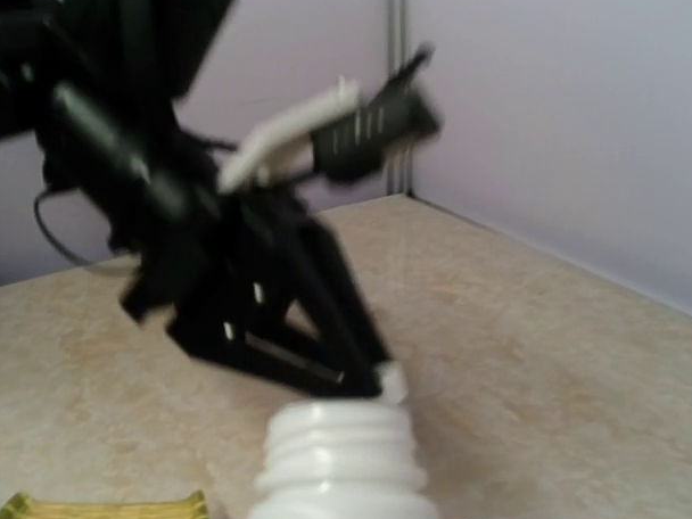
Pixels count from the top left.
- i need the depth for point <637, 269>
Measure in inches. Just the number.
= 26.4
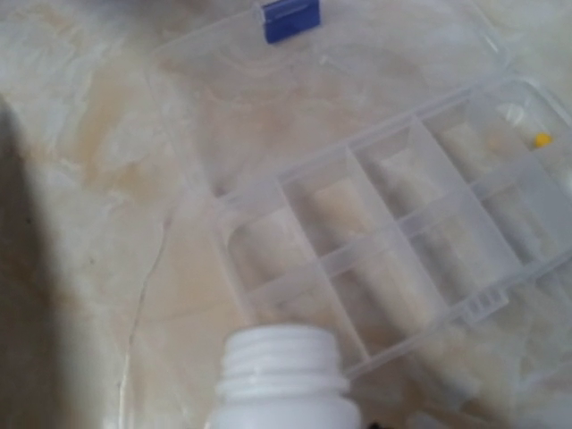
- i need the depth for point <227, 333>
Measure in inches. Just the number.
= 5.6
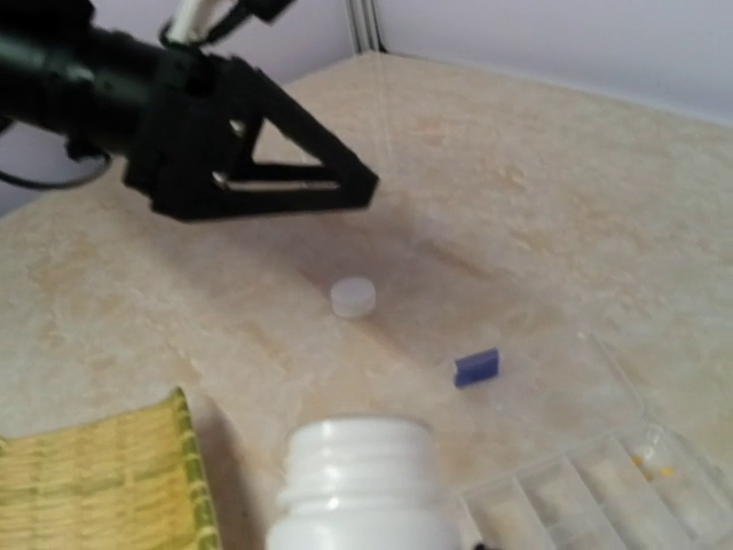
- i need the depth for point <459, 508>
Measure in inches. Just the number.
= 10.1
